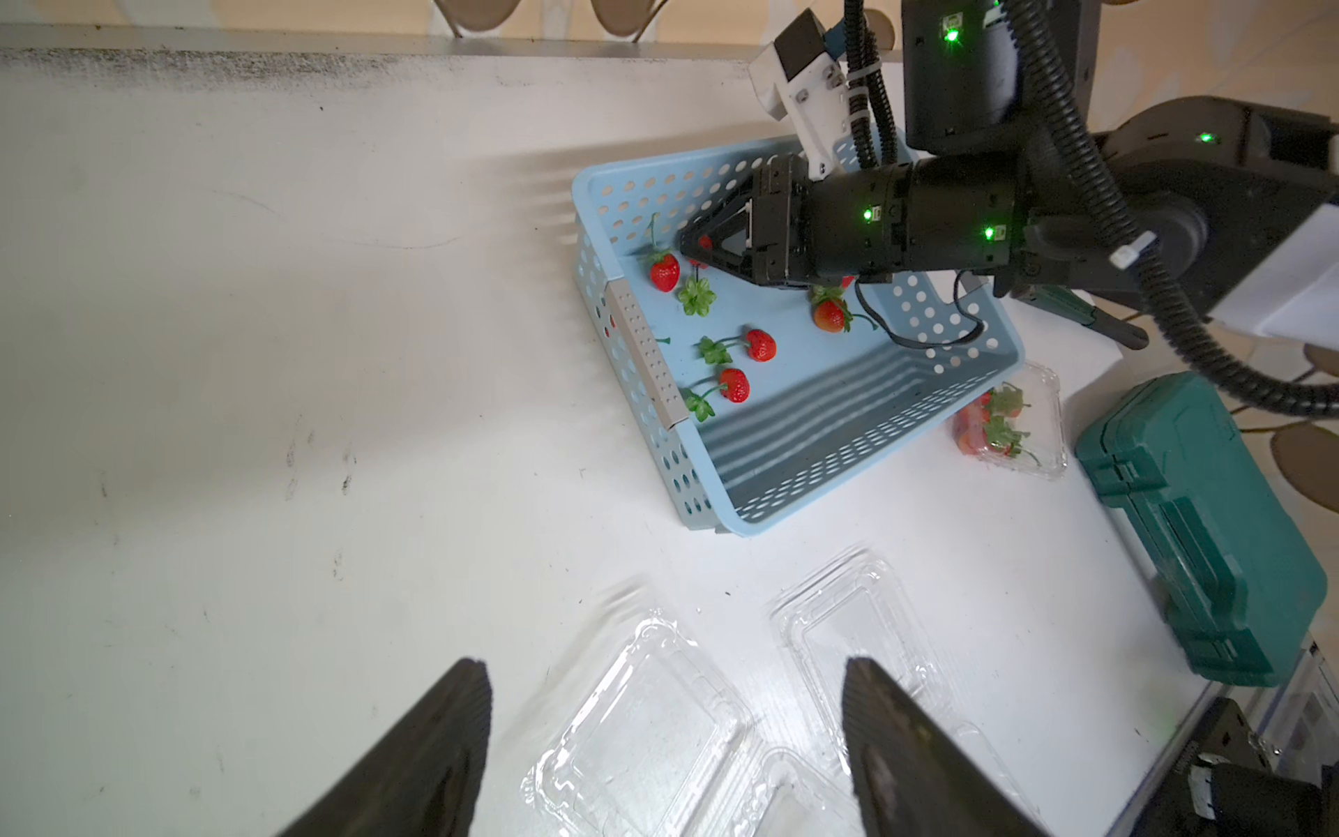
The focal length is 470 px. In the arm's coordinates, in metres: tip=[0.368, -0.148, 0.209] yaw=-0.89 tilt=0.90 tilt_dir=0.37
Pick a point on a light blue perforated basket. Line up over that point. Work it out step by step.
Light blue perforated basket: at (823, 384)
Where the gripper would land: (545, 634)
Offset right in the image ≈ 0.207 m
Offset up in the image ≈ 0.172 m
Image right, in the arm's axes = (cos(yaw), sin(yaw)) = (cos(-0.89), sin(-0.89)) = (0.629, -0.777)
Image up, in the arm's axes = (-sin(yaw), cos(yaw)) = (0.777, 0.629)
Move = offset right * image right + offset up * image up = 0.207 * (0.629, -0.777) + 0.172 * (0.777, 0.629) = (0.264, -0.053) m
Target = tip + move = (0.368, -0.148) + (0.264, -0.053) = (0.632, -0.201) m
Distance to move = sqrt(0.264^2 + (-0.053)^2) = 0.269 m
Already lined up (within 0.02 m)? 0.269 >= 0.02, so no
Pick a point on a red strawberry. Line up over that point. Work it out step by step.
Red strawberry: at (664, 274)
Where the gripper would land: (545, 634)
Offset right in the image ≈ 0.063 m
Offset up in the image ≈ 0.228 m
Image right, in the arm's axes = (cos(yaw), sin(yaw)) = (cos(-0.89), sin(-0.89)) = (0.629, -0.777)
Image up, in the arm's axes = (-sin(yaw), cos(yaw)) = (0.777, 0.629)
Move = offset right * image right + offset up * image up = 0.063 * (0.629, -0.777) + 0.228 * (0.777, 0.629) = (0.217, 0.094) m
Target = tip + move = (0.368, -0.148) + (0.217, 0.094) = (0.585, -0.054) m
Distance to move = sqrt(0.217^2 + 0.094^2) = 0.236 m
Already lined up (within 0.02 m)? 0.236 >= 0.02, so no
